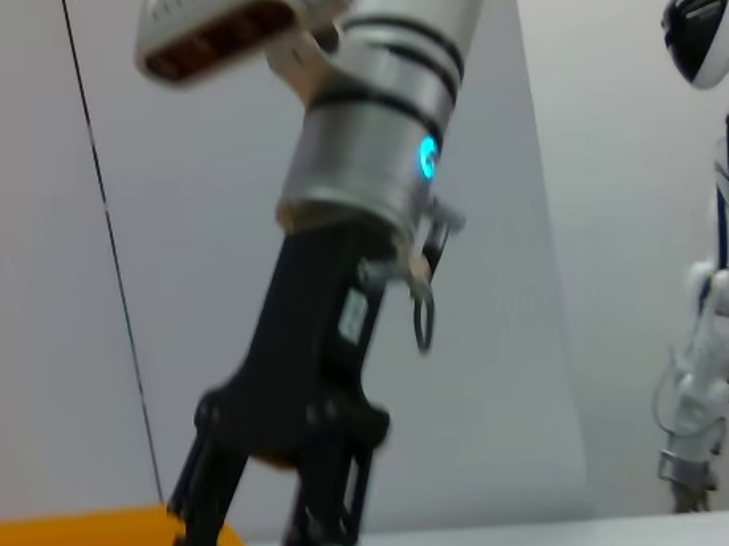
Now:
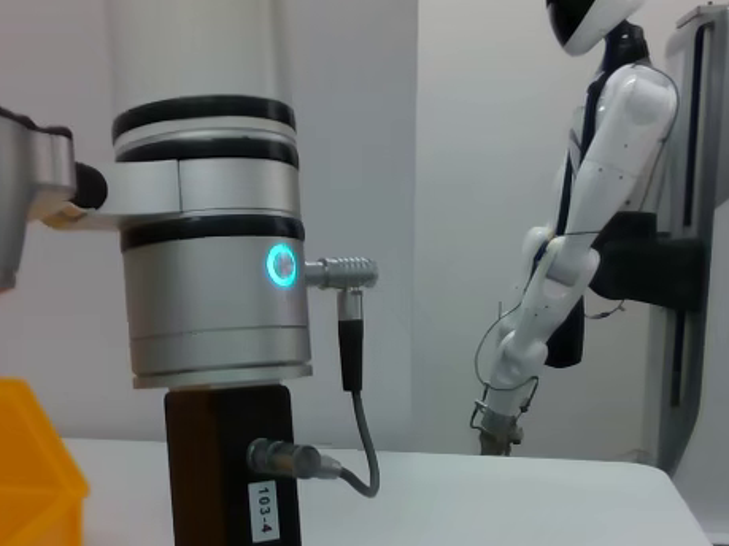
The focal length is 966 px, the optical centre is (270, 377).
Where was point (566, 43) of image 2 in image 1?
[693, 79]
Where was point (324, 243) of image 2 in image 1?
[472, 326]
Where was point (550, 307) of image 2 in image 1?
[725, 343]
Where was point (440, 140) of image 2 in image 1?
[579, 193]
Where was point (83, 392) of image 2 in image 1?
[261, 499]
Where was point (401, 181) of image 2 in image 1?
[538, 256]
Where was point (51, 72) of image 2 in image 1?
[197, 211]
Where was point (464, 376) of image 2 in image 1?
[645, 427]
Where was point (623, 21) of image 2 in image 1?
out of view
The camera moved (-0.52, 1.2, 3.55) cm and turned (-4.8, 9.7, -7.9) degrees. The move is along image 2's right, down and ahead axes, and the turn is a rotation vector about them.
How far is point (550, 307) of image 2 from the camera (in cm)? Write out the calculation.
Same point in image 1: (725, 343)
Lens distortion: small
Without the rotation = (725, 343) rotated by (4.8, -9.7, 7.9) degrees = (546, 315)
Disparity in y = 315 − 307 = 8 px, too small to triangulate
Estimated depth ≈ 181.9 cm
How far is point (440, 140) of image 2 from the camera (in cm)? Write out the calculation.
Same point in image 1: (579, 193)
Lens distortion: small
Without the rotation = (579, 193) rotated by (4.8, -9.7, 7.9) degrees = (438, 149)
Disparity in y = 149 − 140 = 9 px, too small to triangulate
Estimated depth ≈ 236.0 cm
